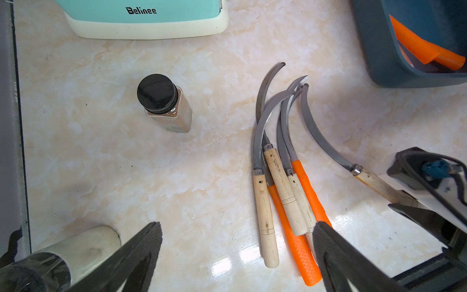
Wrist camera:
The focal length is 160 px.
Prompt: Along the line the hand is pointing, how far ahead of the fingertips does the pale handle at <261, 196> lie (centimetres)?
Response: 13 centimetres

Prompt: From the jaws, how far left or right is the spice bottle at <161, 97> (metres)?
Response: Left by 0.08 metres

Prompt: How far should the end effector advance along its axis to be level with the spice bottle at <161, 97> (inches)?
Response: 5 inches

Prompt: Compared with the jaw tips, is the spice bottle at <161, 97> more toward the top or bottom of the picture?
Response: Top

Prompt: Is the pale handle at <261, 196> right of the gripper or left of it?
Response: Right

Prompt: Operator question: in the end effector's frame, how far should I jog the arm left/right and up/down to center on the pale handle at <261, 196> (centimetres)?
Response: Right by 4 centimetres and down by 10 centimetres

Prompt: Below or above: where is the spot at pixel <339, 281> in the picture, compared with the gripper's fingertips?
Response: Below

